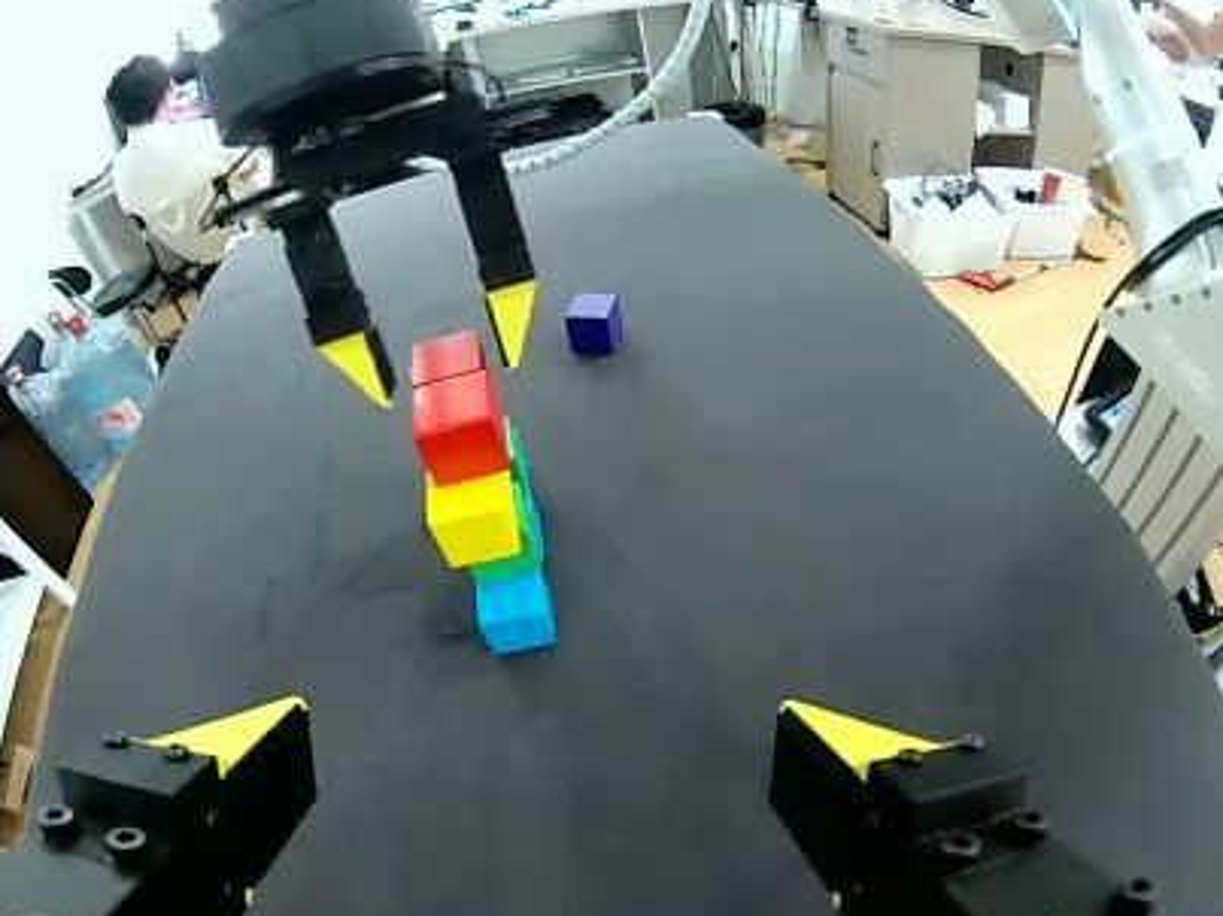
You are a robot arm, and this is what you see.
1. Would the blue cube near 514,602 need a longer hook than the purple cube near 593,326 to pull it in to the camera?
no
2. After mirroring the image top-to-bottom, which would appear higher, the blue cube near 514,602 or the purple cube near 593,326?
the blue cube
3. If a fog effect that thickens with distance were added to this image, which of the purple cube near 593,326 or the red cube near 459,410 would stay more clearly visible?
the red cube
